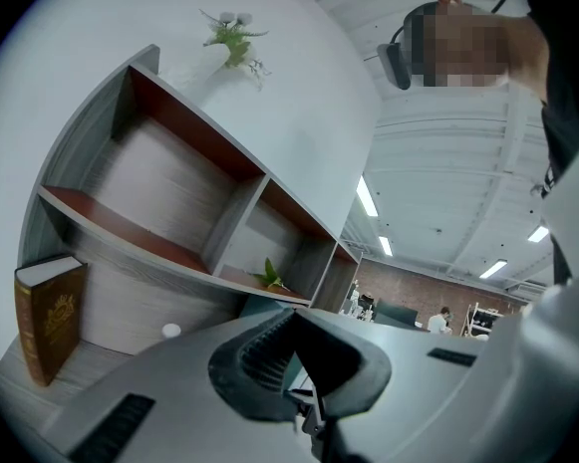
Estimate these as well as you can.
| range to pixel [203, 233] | 12.8 inches |
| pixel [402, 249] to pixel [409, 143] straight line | 129.1 inches |
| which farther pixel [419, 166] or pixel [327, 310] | pixel [419, 166] |
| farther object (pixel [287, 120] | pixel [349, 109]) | pixel [349, 109] |
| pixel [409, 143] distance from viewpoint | 53.0 inches |
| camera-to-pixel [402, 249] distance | 143.3 inches |
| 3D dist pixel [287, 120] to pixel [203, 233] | 17.0 inches |
